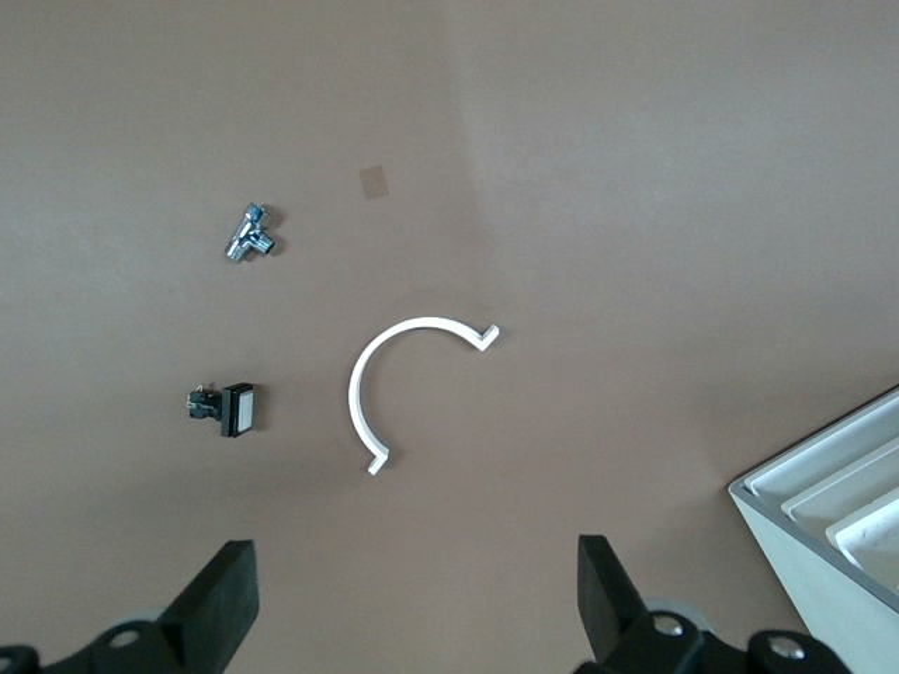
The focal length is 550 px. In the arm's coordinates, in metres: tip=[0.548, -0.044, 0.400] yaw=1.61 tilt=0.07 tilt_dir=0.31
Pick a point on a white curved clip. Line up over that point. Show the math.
White curved clip: at (438, 323)
Spot straight below the gripper: (437, 344)
Error right in the image: about 0.002 m
Error up in the image: about 0.022 m
Image right, in the arm's axes = (cos(yaw), sin(yaw)) = (cos(1.61), sin(1.61)) = (-0.039, 0.999)
Image up, in the arm's axes = (-sin(yaw), cos(yaw)) = (-0.999, -0.039)
Move = error right * image right + error up * image up = 0.002 * (-0.039, 0.999) + 0.022 * (-0.999, -0.039) = (-0.022, 0.001) m
Goal = tip + move = (0.548, -0.044) + (-0.022, 0.001) = (0.526, -0.043) m
Distance to move = sqrt((-0.022)^2 + 0.001^2) = 0.022 m
Lined up before the move (within 0.02 m)? 0.022 >= 0.02, so no
